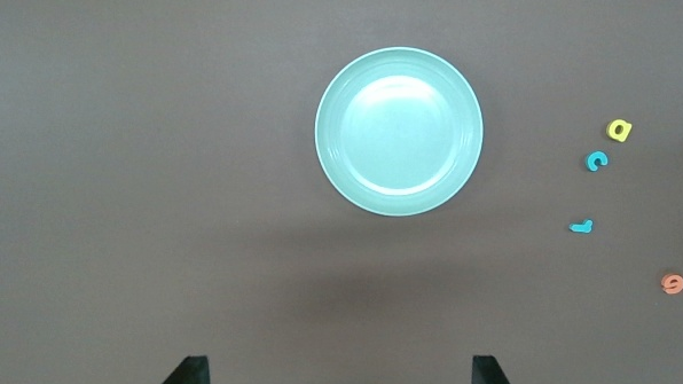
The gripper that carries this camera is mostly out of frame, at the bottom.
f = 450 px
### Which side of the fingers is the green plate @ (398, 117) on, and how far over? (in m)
Maybe 0.043 metres to the right.

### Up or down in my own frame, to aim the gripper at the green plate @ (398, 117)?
Move the gripper up.

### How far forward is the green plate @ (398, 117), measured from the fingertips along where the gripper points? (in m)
About 0.387 metres.

